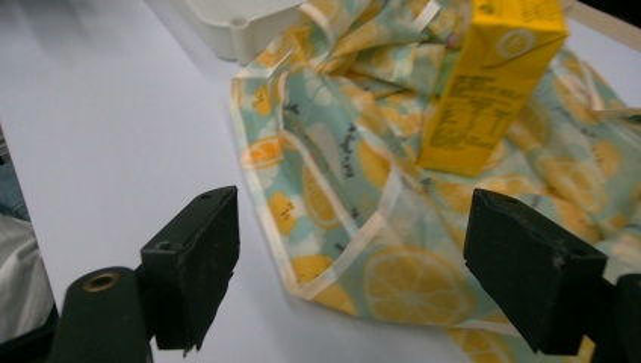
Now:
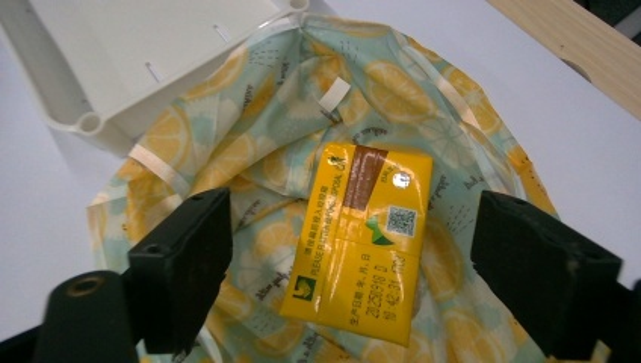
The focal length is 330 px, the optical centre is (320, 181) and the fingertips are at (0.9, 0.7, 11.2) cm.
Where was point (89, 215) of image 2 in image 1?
[231, 87]
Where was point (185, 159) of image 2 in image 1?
[336, 19]
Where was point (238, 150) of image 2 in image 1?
[366, 30]
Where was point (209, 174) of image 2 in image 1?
[347, 41]
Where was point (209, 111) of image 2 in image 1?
out of view
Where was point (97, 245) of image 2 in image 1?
[235, 110]
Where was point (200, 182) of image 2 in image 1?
[340, 46]
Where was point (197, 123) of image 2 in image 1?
out of view
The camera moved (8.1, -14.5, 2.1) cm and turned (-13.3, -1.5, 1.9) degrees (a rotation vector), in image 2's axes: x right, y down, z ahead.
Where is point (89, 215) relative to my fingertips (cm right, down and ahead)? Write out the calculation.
Same point in image 1: (231, 87)
Lens distortion: small
With the camera's turn undone = (231, 87) rotated by (13.3, 1.5, -1.9) degrees = (227, 1)
Parallax in y = 1 − 215 = -214 px
Pixels from centre = 1 − 181 = -180 px
Depth = (focal length × move down − pixels from centre × move ahead) ÷ parallax = (330 × (-14.5) − (-180) × 2.1) ÷ (-214) = (-4785 − (-378)) ÷ (-214) = -4407 ÷ (-214) = 20.6 cm
Right of the camera = (x − centre x) × depth ÷ focal length = (89 − 320) × 20.6 ÷ 330 = -14.4 cm
Down from the camera = (y − centre y) × depth ÷ focal length = (215 − 181) × 20.6 ÷ 330 = 2.1 cm
From the fingertips = (right, down, depth) − fingertips = (-14.4, 2.1, 20.6) − (0.9, 0.7, 11.2) = (-15.3, 1.4, 9.4) cm
Between the fingers? no
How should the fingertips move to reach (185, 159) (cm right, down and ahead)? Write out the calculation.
Same point in image 1: (336, 19)
Lens distortion: small
With the camera's turn undone = (336, 19) rotated by (13.3, 1.5, -1.9) degrees = (340, -92)
Parallax in y = -92 − 159 = -251 px
Pixels from centre = -92 − 181 = -273 px
Depth = (focal length × move down − pixels from centre × move ahead) ÷ parallax = (330 × (-14.5) − (-273) × 2.1) ÷ (-251) = (-4785 − (-573.3)) ÷ (-251) = -4211.7 ÷ (-251) = 16.8 cm
Right of the camera = (x − centre x) × depth ÷ focal length = (185 − 320) × 16.8 ÷ 330 = -6.9 cm
Down from the camera = (y − centre y) × depth ÷ focal length = (159 − 181) × 16.8 ÷ 330 = -1.1 cm
From the fingertips = (right, down, depth) − fingertips = (-6.9, -1.1, 16.8) − (0.9, 0.7, 11.2) = (-7.8, -1.8, 5.6) cm
Between the fingers? no
